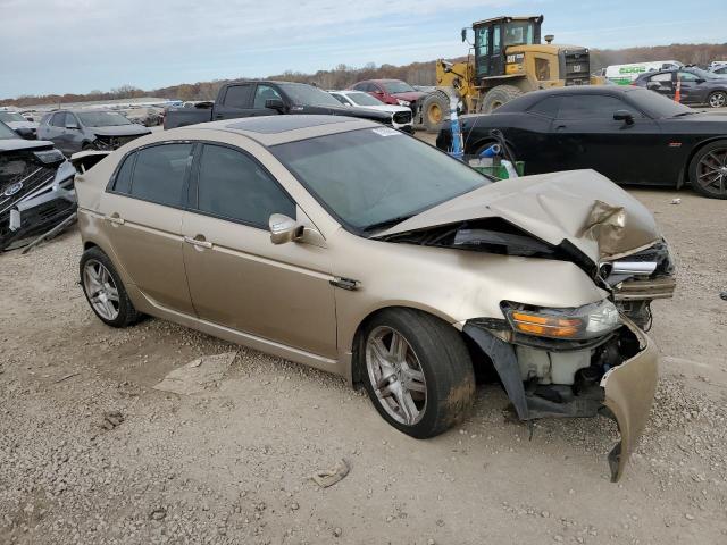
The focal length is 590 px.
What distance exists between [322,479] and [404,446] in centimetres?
46

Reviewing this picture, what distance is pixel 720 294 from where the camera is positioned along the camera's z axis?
456cm

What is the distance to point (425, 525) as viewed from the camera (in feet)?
8.22

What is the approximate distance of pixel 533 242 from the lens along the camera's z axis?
8.99 ft

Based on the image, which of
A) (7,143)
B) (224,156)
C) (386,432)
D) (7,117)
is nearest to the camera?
(386,432)

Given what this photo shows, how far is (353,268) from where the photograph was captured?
119 inches

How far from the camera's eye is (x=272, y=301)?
341 cm

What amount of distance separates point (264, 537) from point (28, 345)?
10.3 feet

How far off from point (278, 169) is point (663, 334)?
275 centimetres

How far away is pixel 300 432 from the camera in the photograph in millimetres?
3217

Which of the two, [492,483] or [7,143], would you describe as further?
[7,143]

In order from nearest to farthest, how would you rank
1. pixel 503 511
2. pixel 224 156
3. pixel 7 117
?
pixel 503 511
pixel 224 156
pixel 7 117

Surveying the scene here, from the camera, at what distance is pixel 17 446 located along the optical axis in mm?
3299

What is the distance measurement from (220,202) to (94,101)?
7591 cm

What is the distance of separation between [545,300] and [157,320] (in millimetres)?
3427

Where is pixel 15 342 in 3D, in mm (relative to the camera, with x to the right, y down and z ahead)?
(-2816, 565, 4777)

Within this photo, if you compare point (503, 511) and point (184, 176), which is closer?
point (503, 511)

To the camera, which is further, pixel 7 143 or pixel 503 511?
pixel 7 143

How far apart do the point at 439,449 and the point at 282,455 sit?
802 millimetres

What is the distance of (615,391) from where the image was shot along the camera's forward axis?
7.96 feet

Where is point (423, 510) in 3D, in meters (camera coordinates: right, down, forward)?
(0.26, 1.04, 2.59)

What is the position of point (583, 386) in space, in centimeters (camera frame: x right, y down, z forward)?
(99, 51, 265)

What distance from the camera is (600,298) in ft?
8.61
